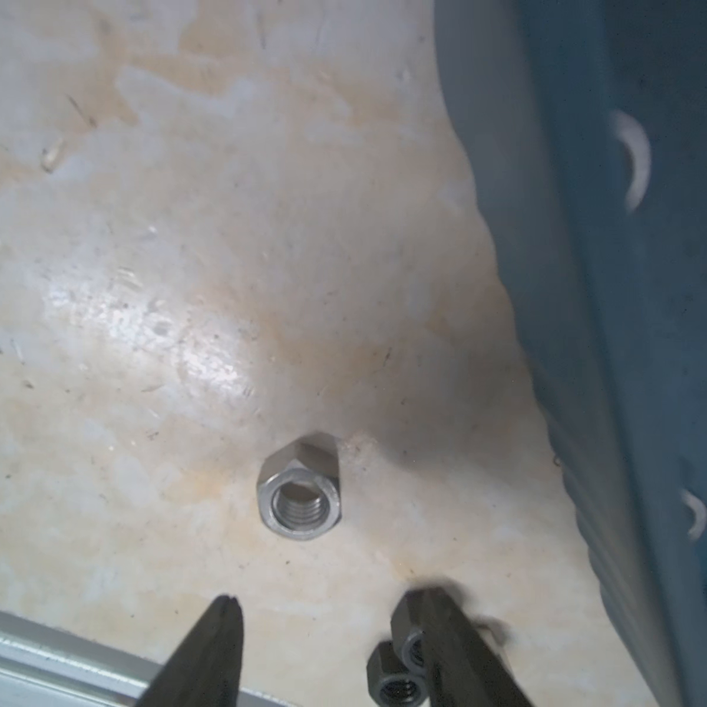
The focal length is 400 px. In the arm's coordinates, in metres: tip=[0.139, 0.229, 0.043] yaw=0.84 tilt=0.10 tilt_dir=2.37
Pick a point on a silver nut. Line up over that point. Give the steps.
Silver nut: pixel (296, 487)
Going straight down, the gripper lands at: (336, 524)
Offset right in the picture ≈ -0.012 m
Offset up in the picture ≈ 0.006 m
Picture right, in the arm's axes = (cos(yaw), sin(yaw)) = (cos(0.84), sin(0.84)) = (0.667, 0.745)
Picture up, in the arm's axes = (-sin(yaw), cos(yaw)) = (-0.745, 0.667)
Move = offset right * picture right + offset up * picture up = -0.012 * (0.667, 0.745) + 0.006 * (-0.745, 0.667) = (-0.012, -0.005) m
New position = tip + move = (0.139, 0.229) + (-0.012, -0.005) = (0.127, 0.224) m
Length of the move = sqrt((-0.012)^2 + (-0.005)^2) = 0.013 m
Lined up before moving (within 0.02 m)? 0.013 < 0.02, so yes
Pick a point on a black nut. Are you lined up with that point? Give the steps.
Black nut: pixel (406, 614)
Going straight down, the gripper lands at: (336, 524)
Offset right in the picture ≈ 0.025 m
Offset up in the picture ≈ -0.042 m
Picture right, in the arm's axes = (cos(yaw), sin(yaw)) = (cos(0.84), sin(0.84)) = (0.667, 0.745)
Picture up, in the arm's axes = (-sin(yaw), cos(yaw)) = (-0.745, 0.667)
Move = offset right * picture right + offset up * picture up = 0.025 * (0.667, 0.745) + (-0.042) * (-0.745, 0.667) = (0.048, -0.009) m
New position = tip + move = (0.139, 0.229) + (0.048, -0.009) = (0.187, 0.220) m
Length of the move = sqrt(0.048^2 + (-0.009)^2) = 0.049 m
Lined up (within 0.02 m)? 0.049 >= 0.02, so no
